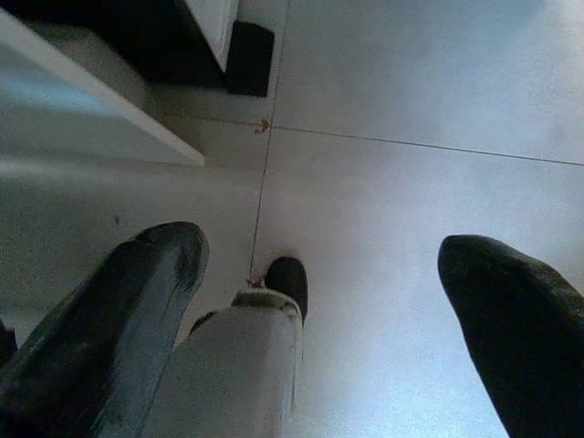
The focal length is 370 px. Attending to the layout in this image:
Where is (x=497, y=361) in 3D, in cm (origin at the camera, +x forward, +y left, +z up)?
(7.8, -4.3, -3.1)

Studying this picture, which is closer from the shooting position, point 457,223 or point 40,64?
point 40,64

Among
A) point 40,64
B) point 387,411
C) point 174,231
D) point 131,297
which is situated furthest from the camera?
point 387,411

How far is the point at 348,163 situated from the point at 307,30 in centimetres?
24.5

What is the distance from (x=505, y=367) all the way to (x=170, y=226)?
0.079m

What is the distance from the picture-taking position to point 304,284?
1.995ft

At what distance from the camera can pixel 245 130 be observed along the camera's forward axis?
64.4 cm

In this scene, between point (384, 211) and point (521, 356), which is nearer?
point (521, 356)

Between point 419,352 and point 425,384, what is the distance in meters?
0.053

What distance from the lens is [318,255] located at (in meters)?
0.624

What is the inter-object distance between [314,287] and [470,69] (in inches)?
17.86

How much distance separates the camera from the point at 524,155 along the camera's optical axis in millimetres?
617

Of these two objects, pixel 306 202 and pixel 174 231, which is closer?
pixel 174 231

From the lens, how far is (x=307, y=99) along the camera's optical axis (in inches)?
25.31

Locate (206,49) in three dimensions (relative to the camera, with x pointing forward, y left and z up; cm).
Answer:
(51.0, 11.6, 22.6)

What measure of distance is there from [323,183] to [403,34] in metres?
0.293

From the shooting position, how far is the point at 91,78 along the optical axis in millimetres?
323

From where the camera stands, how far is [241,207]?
2.085 ft

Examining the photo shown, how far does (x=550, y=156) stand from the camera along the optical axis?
615mm

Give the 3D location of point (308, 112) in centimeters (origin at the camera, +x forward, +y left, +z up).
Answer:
(64.1, -3.0, 17.6)

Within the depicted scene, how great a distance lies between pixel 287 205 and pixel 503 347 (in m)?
0.560

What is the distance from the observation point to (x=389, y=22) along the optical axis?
2.102 ft

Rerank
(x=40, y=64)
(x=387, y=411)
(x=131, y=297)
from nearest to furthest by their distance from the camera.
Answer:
(x=131, y=297)
(x=40, y=64)
(x=387, y=411)
